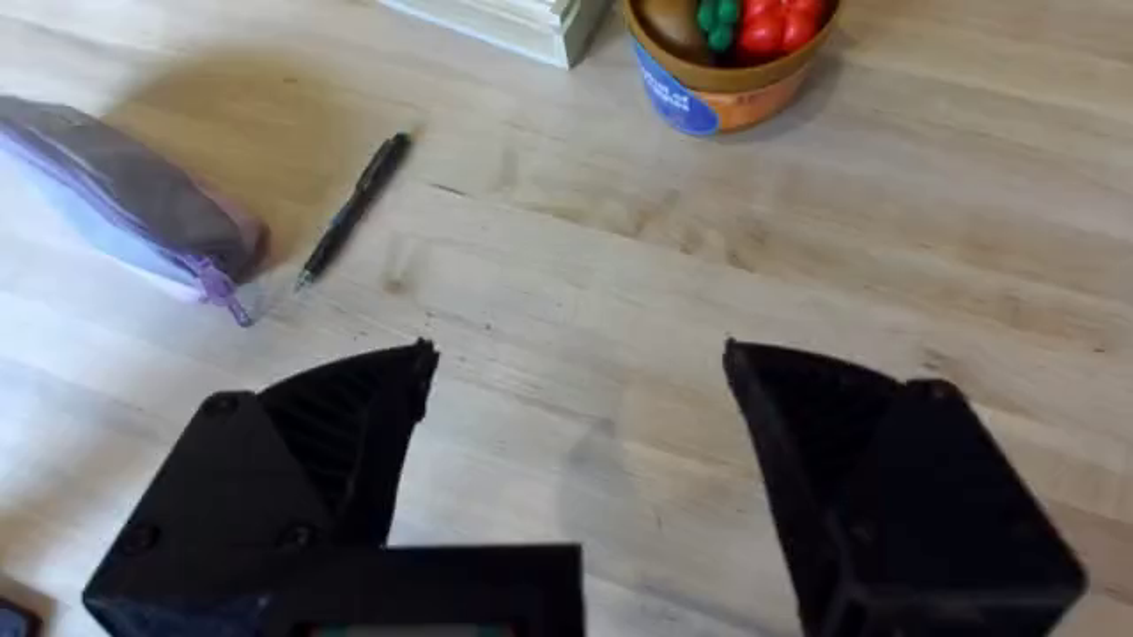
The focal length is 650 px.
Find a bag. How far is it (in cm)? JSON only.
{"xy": [135, 204], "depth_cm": 42.1}
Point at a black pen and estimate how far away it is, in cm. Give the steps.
Pixel: (392, 153)
Edges: (297, 291), (404, 133)
Size in pixels = sqrt((404 - 297)^2 + (291 - 133)^2) = 191 px
Real size: about 14.7 cm
Distance from the camera = focal length * real size / size in pixels = 650 * 14.7 / 191 = 50.0 cm
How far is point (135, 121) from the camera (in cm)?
55.2
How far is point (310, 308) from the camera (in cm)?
48.5
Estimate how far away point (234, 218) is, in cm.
48.1
